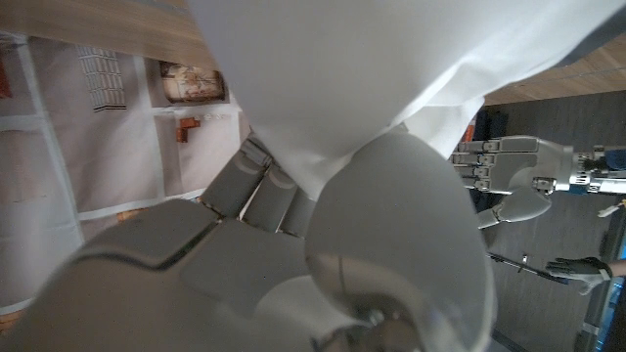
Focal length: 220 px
Please report the distance between the lens and the spot at pixel (548, 158).

I'd estimate 12.8 inches.

Report the depth value at the spot at pixel (201, 97).

About 21.0 inches from the camera.

Which is closest to the camera between the spot at pixel (105, 19) and the spot at pixel (206, 149)?

The spot at pixel (105, 19) is closest.

Camera-to-spot at pixel (108, 26) range?

That's 13.6 inches.

At what distance from the camera does the spot at pixel (518, 202) appear?

Estimated at 13.0 inches.

Where along the depth axis is the spot at pixel (126, 119), counting from the camera?

Around 19.2 inches.

